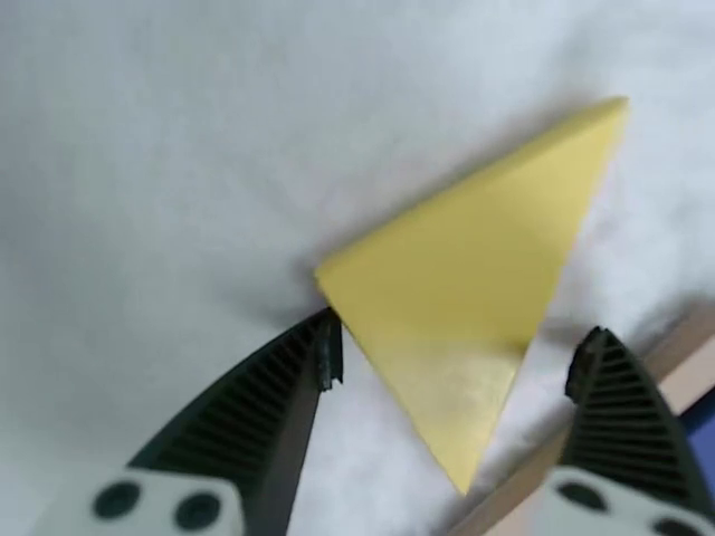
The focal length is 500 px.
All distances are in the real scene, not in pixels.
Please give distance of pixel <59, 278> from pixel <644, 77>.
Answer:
12.9cm
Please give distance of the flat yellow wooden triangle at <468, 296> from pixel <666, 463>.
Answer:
4.6cm
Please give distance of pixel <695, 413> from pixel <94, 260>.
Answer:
14.1cm
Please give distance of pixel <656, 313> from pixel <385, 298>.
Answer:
6.2cm
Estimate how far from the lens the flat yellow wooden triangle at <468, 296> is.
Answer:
10.9cm
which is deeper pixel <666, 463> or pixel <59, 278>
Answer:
pixel <59, 278>
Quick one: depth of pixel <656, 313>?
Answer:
11.4cm
